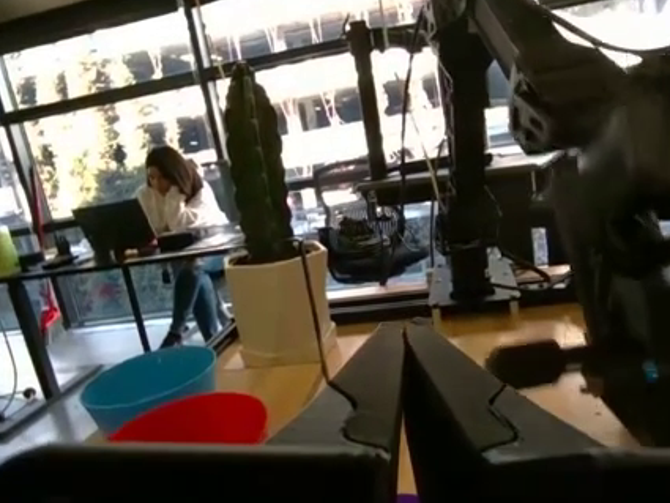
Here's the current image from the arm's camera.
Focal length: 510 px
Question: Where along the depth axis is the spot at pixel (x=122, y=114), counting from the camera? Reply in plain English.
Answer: About 11.1 ft.

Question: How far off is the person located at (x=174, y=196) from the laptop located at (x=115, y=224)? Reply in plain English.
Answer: It comes to 1.1 ft.

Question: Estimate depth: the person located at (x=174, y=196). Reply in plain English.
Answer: I'd estimate 8.5 ft.

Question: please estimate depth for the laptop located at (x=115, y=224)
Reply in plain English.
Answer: It's 7.7 ft away.

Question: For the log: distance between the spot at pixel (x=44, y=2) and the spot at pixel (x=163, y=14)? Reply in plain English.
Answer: Around 2.2 ft, point to point.

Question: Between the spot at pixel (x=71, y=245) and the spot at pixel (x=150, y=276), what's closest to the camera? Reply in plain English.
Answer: It's the spot at pixel (x=71, y=245).

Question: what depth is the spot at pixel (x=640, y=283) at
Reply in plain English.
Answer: The camera is 0.9 ft from the spot at pixel (x=640, y=283).

